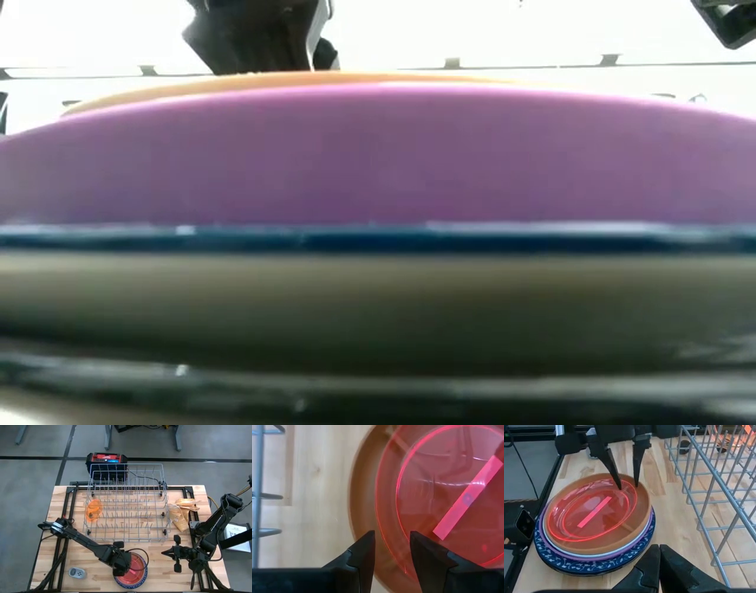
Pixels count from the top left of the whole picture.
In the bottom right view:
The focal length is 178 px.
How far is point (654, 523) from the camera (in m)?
0.319
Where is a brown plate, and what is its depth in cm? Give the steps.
Pixel: (636, 531)
Edge pixels: (545, 528), (649, 500)
Span in pixels = sqrt((649 - 545)^2 + (528 - 500)^2) = 108 px
Physical span: about 17.4 cm
Distance from the camera = focal length * physical span / span in pixels = 178 * 17.4 / 108 = 28.7 cm
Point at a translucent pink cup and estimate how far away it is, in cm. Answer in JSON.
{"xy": [591, 511], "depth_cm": 31.6}
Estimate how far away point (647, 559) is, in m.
0.083
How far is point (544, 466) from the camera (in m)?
2.025
